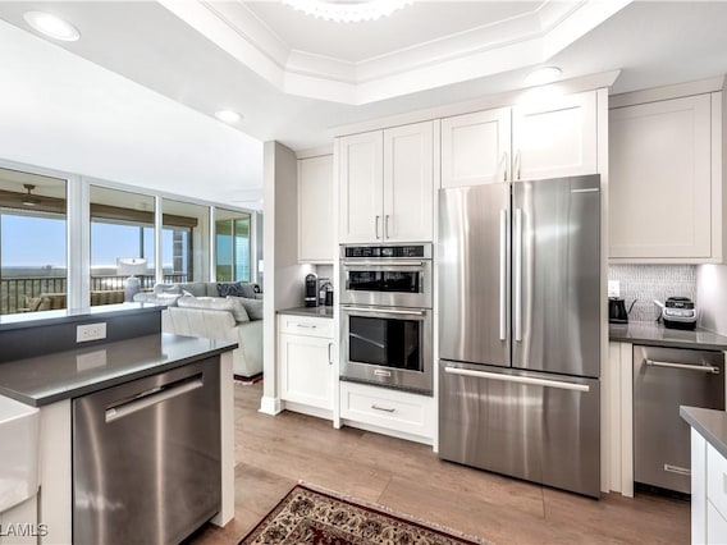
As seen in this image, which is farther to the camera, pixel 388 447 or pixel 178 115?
pixel 178 115

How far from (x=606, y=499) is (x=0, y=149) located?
22.1 feet

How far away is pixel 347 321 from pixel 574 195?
5.84 ft

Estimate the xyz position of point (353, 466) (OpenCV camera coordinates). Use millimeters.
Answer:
(-63, 1313, 2265)

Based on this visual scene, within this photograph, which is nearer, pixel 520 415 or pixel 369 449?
pixel 520 415

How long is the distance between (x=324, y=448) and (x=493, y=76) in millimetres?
2733

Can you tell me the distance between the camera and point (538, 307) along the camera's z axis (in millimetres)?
2006

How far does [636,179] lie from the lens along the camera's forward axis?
2139mm

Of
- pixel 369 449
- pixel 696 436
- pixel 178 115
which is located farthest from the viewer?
pixel 178 115

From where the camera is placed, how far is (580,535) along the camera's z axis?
1661 millimetres

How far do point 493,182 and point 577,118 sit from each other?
1.92 ft

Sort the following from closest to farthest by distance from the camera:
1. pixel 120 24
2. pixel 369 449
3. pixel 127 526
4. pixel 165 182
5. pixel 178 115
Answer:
pixel 127 526, pixel 120 24, pixel 369 449, pixel 178 115, pixel 165 182

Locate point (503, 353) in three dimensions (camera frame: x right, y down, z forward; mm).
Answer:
(886, 513, 2095)

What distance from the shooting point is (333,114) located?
2.51 meters

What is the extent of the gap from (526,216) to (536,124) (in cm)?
62

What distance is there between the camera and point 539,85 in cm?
204

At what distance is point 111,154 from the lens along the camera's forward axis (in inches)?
168

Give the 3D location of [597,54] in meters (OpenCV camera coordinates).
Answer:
(1.24, -1.16, 1.76)

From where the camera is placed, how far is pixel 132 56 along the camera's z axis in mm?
1792

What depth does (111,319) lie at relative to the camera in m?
1.68

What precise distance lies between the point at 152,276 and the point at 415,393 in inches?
232

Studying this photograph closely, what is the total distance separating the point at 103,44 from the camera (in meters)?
1.68

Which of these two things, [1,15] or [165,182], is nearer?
[1,15]
